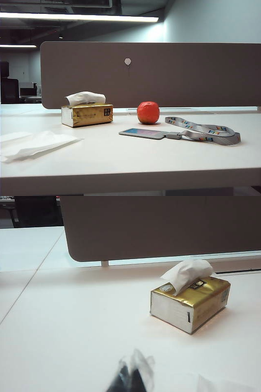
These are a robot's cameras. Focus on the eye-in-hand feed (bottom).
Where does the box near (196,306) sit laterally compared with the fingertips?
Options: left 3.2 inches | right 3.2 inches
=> right 3.2 inches
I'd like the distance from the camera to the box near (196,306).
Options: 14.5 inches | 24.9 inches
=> 14.5 inches
